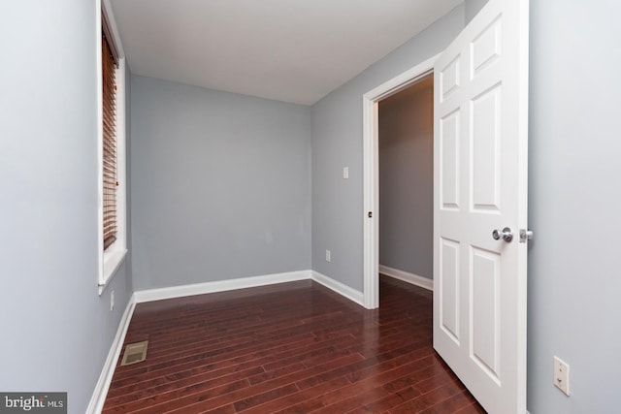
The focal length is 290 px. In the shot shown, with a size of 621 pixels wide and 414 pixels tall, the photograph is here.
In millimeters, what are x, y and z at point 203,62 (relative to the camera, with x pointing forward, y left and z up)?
(2686, 1007, 1357)

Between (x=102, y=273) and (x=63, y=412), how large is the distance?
69 centimetres

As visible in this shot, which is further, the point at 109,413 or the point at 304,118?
the point at 304,118

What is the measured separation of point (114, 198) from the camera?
7.69ft

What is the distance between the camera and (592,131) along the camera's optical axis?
105cm

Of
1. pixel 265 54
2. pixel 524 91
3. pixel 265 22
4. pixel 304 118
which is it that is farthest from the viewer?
pixel 304 118

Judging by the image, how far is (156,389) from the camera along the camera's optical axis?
5.30ft

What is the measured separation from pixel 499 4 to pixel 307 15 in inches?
47.5

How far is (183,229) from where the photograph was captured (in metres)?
3.19

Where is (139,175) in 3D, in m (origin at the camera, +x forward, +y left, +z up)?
(2.98, 1.79, 0.33)

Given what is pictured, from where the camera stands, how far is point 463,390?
1604mm

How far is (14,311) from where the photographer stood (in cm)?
76

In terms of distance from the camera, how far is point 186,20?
2062 mm

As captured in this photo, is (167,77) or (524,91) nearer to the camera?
(524,91)

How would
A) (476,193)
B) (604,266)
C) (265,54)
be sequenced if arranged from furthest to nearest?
(265,54) > (476,193) > (604,266)

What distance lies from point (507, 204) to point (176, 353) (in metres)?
2.23

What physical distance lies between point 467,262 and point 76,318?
191 centimetres

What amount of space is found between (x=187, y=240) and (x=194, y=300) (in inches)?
25.5

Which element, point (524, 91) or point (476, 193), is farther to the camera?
point (476, 193)

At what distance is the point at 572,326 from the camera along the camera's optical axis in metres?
1.12

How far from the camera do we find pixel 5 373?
72 centimetres

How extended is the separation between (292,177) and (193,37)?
6.38 feet

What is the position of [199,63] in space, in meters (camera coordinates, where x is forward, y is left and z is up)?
(2.70, 1.05, 1.36)
